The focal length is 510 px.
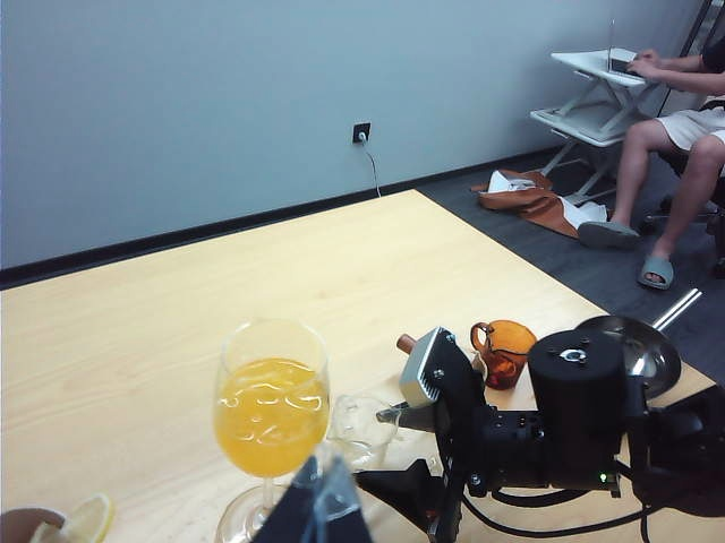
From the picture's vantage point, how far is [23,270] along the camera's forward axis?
5.908ft

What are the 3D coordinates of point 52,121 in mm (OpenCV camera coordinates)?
(-988, -468, 1596)

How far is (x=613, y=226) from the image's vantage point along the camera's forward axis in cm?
245.6

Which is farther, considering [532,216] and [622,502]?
[532,216]

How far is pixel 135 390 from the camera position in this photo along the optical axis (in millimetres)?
528

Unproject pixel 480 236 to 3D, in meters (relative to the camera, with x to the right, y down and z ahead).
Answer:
(0.187, -0.062, 0.886)

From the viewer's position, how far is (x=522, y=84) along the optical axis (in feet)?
9.680

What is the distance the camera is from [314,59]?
6.655 ft

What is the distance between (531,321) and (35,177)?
1655 mm

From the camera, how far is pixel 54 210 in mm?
1764

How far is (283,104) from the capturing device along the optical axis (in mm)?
2061

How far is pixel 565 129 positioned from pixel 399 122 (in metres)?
1.006

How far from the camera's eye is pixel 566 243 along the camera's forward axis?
2540mm

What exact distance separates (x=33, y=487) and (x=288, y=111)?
1.858 m

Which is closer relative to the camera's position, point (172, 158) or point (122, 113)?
point (122, 113)

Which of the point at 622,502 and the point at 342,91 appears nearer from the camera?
the point at 622,502

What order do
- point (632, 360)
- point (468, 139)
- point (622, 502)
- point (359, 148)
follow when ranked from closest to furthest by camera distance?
1. point (622, 502)
2. point (632, 360)
3. point (359, 148)
4. point (468, 139)

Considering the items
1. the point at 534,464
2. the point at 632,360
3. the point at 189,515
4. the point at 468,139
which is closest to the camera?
the point at 534,464

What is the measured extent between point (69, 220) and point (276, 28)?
100.1cm

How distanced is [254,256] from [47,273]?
58.66 inches

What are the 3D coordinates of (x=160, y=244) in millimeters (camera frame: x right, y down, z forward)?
(-854, -113, 2079)

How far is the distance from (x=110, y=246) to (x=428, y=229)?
1.516m

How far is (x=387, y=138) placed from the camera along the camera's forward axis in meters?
2.532
